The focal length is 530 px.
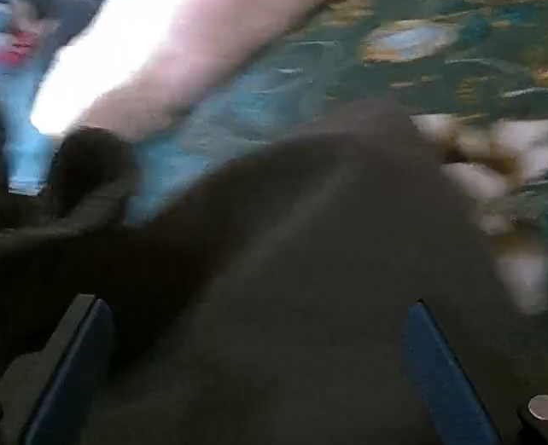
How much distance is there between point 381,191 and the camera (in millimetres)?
173

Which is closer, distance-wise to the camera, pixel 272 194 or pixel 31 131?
pixel 272 194

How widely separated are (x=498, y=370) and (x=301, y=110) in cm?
30.0

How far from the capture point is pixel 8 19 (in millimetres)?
1162

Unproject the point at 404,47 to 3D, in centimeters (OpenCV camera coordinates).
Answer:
(9.8, -12.9, 36.5)

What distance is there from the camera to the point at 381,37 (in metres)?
0.394

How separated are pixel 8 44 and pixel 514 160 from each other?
4.243 feet

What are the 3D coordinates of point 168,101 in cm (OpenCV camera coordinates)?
(-9.0, -10.3, 43.3)

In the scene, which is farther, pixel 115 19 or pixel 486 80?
pixel 115 19

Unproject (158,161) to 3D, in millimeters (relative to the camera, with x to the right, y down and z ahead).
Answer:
(-91, -48, 405)

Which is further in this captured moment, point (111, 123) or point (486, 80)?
point (111, 123)

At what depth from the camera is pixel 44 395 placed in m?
0.077

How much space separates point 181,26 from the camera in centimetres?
47.9

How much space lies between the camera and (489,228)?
0.210 m

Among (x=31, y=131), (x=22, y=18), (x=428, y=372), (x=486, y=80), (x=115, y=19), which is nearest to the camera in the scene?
(x=428, y=372)

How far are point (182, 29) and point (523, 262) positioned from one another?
39.7 centimetres

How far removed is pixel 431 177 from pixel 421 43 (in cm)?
22.1

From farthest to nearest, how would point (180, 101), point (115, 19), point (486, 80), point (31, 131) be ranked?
point (31, 131), point (115, 19), point (180, 101), point (486, 80)

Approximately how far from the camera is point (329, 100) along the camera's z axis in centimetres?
35.7

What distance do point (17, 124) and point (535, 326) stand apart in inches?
30.19

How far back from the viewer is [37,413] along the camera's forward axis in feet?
0.237

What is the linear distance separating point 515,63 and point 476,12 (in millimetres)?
96

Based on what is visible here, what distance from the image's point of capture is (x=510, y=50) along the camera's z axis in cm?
29.9
